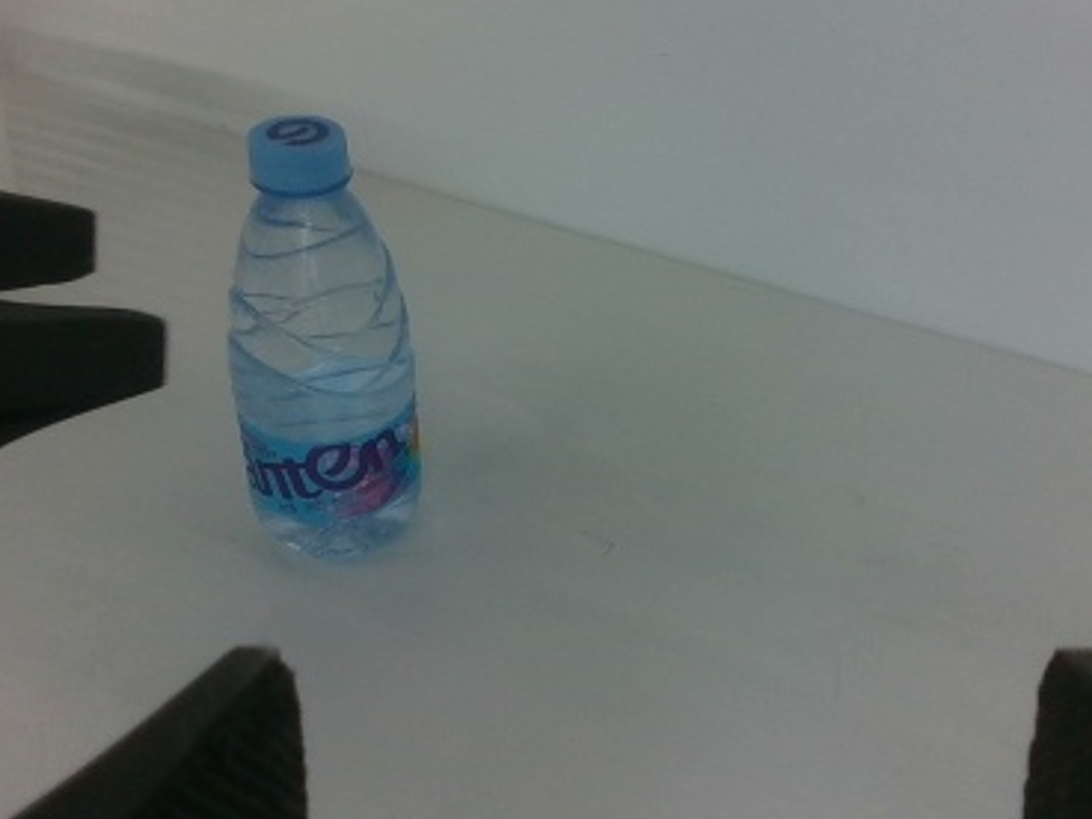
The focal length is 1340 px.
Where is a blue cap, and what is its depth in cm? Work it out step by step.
Position in the image: (295, 155)
Edges: (250, 155), (348, 155)
Span in the image = 348 - 250 = 98 px
Real span: about 3.0 cm
Depth = focal length * real span / span in the image = 1340 * 3.0 / 98 = 41.0 cm
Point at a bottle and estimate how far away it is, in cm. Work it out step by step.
Position in the image: (321, 363)
Edges: (291, 116), (345, 555)
Span in the image = sqrt((345 - 291)^2 + (555 - 116)^2) = 442 px
Real span: about 16.3 cm
Depth = focal length * real span / span in the image = 1340 * 16.3 / 442 = 49.4 cm
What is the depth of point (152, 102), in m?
0.83
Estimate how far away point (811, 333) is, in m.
0.64
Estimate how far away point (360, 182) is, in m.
0.76
